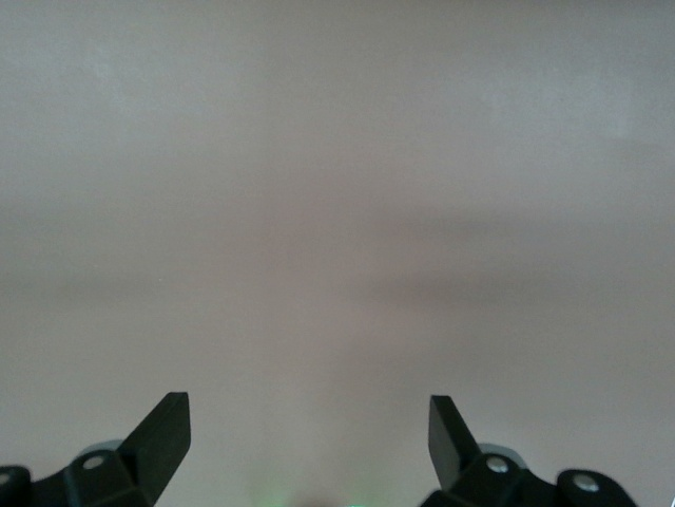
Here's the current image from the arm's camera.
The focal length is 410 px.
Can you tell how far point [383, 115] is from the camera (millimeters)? approximately 523 millimeters
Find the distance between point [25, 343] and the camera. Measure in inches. approximately 22.5 inches
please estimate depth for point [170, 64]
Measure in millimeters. approximately 489 millimeters
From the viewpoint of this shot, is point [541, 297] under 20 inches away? no
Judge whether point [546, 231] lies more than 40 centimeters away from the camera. yes
